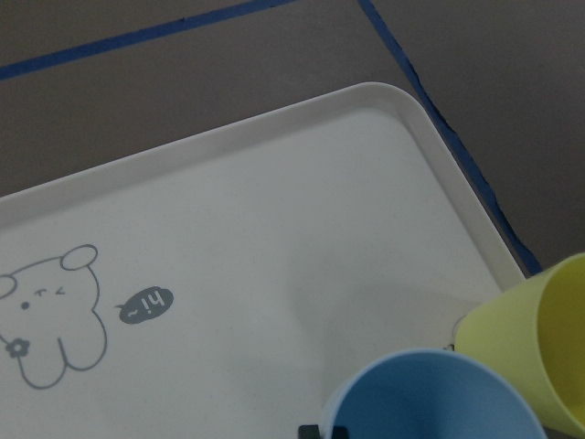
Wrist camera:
| range to the spot at pixel (531,311) (cm) | 17.7 |
| the spot at pixel (407,46) ↔ the spot at pixel (531,311) distance (cm) | 21.6 |
| the spot at pixel (52,230) depth from viewpoint (cm) | 23.2 |
